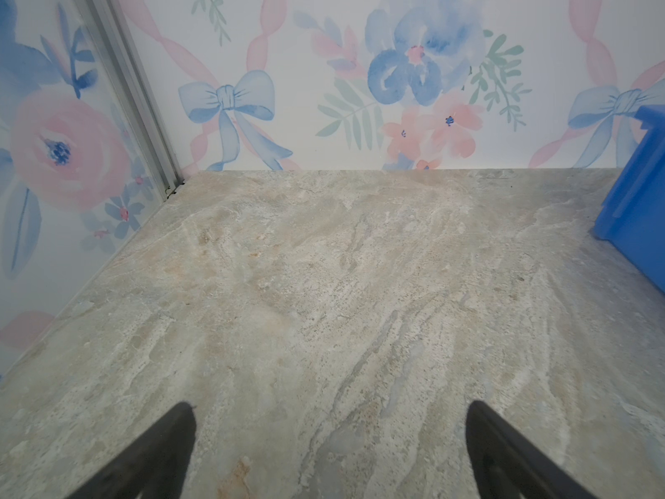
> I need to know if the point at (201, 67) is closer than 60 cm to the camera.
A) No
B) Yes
B
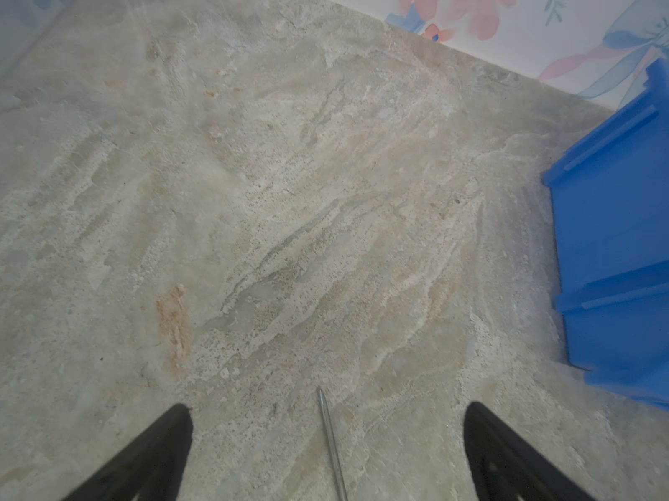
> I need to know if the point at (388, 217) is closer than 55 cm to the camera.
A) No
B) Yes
B
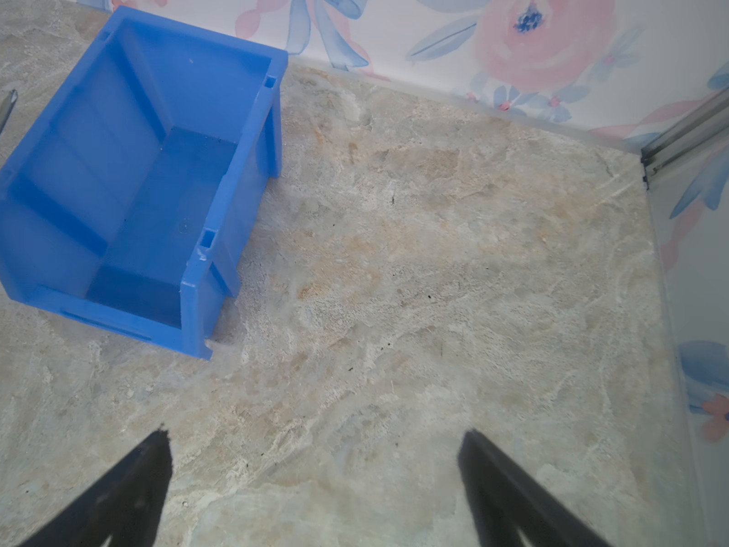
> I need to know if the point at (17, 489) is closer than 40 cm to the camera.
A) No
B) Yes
B
